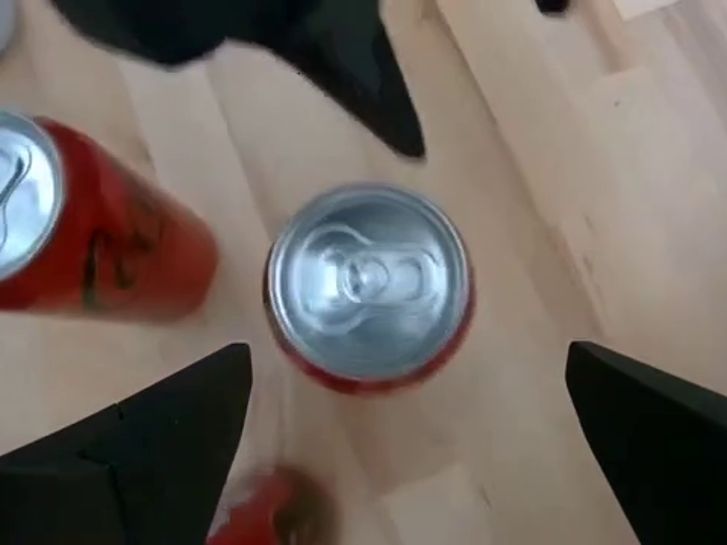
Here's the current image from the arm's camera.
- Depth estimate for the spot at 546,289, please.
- 25.3 cm
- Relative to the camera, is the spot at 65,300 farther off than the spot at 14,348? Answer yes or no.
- no
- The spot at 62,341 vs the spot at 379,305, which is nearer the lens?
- the spot at 379,305
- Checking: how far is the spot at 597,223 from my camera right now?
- 25.8 cm
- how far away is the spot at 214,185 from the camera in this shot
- 26.9 cm
